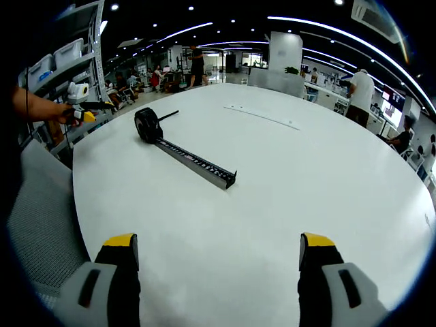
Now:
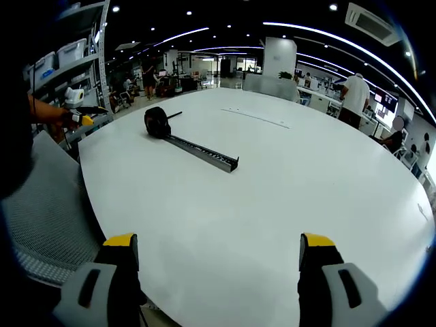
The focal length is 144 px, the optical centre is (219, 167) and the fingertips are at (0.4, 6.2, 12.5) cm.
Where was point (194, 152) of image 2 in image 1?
[186, 161]
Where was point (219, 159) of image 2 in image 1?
[214, 171]
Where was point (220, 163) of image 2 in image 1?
[214, 177]
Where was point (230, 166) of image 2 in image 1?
[225, 182]
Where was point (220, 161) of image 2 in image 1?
[214, 175]
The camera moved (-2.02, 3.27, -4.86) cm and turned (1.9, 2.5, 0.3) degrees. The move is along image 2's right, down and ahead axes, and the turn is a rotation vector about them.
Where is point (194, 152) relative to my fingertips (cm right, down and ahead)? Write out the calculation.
Match in image 1: (186, 161)
Lens distortion: small
With the camera's turn undone = (186, 161) rotated by (-1.9, -2.5, -0.3) degrees = (179, 166)
Disparity in x = 179 - 194 = -15 px
Pixels from centre = 179 - 219 = -40 px
Depth = (focal length · move right - pixels from centre · move ahead) / disparity = (144 · (-2.02) - (-40) · (-4.86)) / (-15) = (-290.88 - 194.4) / (-15) = -485.28 / (-15) = 32.4 cm
Right of the camera ≈ -5.7 cm
Down from the camera ≈ -3.5 cm
Offset = (right, down, depth) - fingertips = (-5.7, -3.5, 32.4) - (0.4, 6.2, 12.5) = (-6.1, -9.7, 19.9) cm
Would closing now pinch that exact spot? no
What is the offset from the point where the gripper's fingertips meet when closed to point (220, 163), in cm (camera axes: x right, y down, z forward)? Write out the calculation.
Match in image 1: (214, 177)
Lens distortion: small
With the camera's turn undone = (214, 177) rotated by (-1.9, -2.5, -0.3) degrees = (208, 182)
Disparity in y = 182 - 163 = 19 px
Pixels from centre = 182 - 167 = 15 px
Depth = (focal length · move down - pixels from centre · move ahead) / disparity = (144 · 3.27 - 15 · (-4.86)) / 19 = (470.88 - (-72.9)) / 19 = 543.78 / 19 = 28.6 cm
Right of the camera = (x - centre x) · depth / focal length = (220 - 219) · 28.6 / 144 = 0.2 cm
Down from the camera = (y - centre y) · depth / focal length = (163 - 167) · 28.6 / 144 = -0.8 cm
Offset = (right, down, depth) - fingertips = (0.2, -0.8, 28.6) - (0.4, 6.2, 12.5) = (-0.2, -7.0, 16.1) cm
Would closing now pinch that exact spot? no
